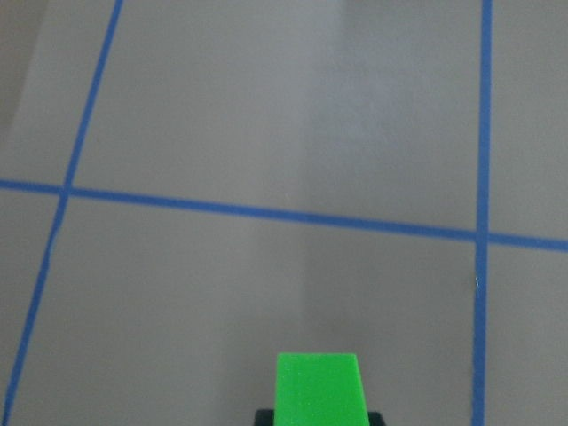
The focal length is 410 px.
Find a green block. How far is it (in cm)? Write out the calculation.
Position in the image: (318, 385)
Opposite edges: (276, 389), (362, 389)
Size in the image = 362 - 276 = 86 px
True size ≈ 3.2 cm
Distance from the camera = focal length · true size / size in the image = 410 · 3.2 / 86 = 15.3 cm
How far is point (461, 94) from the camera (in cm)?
39.2
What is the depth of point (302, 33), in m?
0.43
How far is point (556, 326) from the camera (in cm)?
33.3
